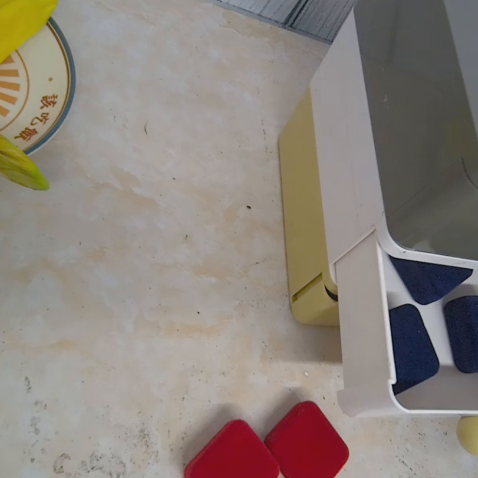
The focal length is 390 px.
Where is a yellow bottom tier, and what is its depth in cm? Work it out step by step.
Position in the image: (301, 211)
Edge pixels: (289, 118), (317, 325)
Size in the image = √((317 − 289)² + (325 − 118)²) = 209 px
Real size ≈ 19.9 cm
Depth = focal length × real size ÷ size in the image = 390 × 19.9 ÷ 209 = 37.1 cm
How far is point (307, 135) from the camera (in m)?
0.365
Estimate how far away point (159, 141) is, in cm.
37.1
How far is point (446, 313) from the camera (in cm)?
32.6
